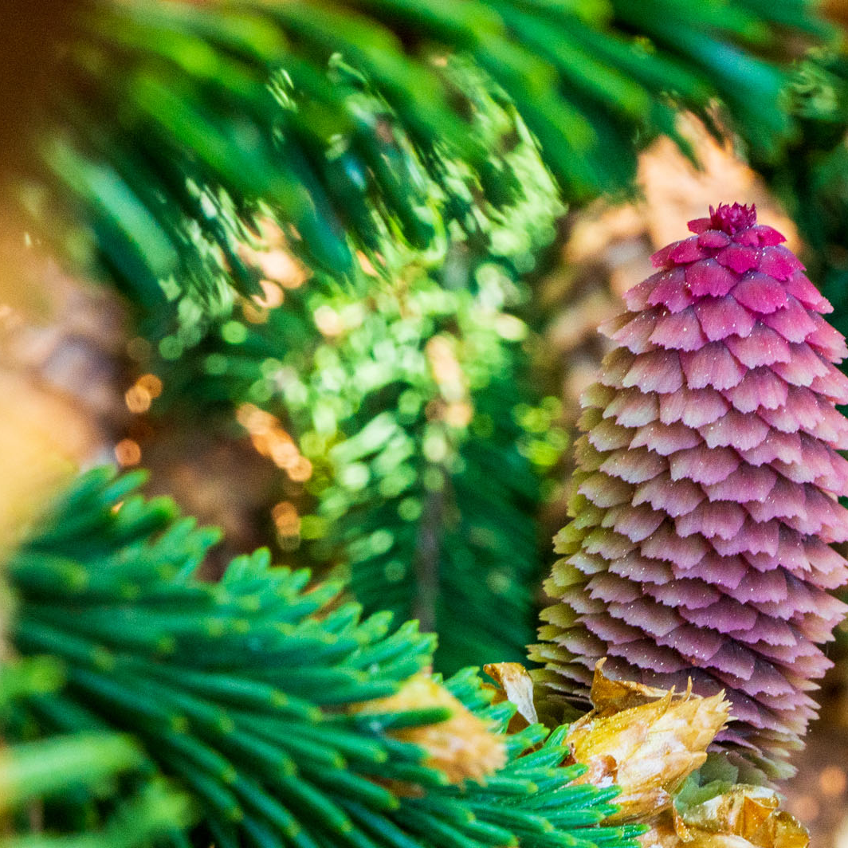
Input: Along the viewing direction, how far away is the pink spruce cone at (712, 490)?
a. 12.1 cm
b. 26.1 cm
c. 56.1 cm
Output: a
